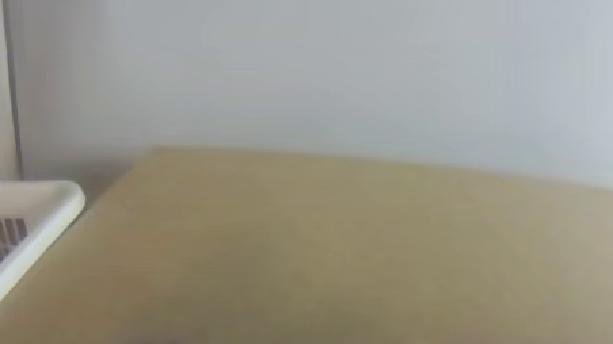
Range to the spot at (50, 56) (centimeters)? Leave out the unit.
71.6
The spot at (147, 190) is it farther from camera than the spot at (606, 144)? Return a boolean.
false
From where this photo was taken, how far away is the spot at (381, 226) (centimeters)? Leave out the unit.
42.7
For the spot at (490, 133) and the spot at (564, 302), which is farther from the camera?
spot at (490, 133)
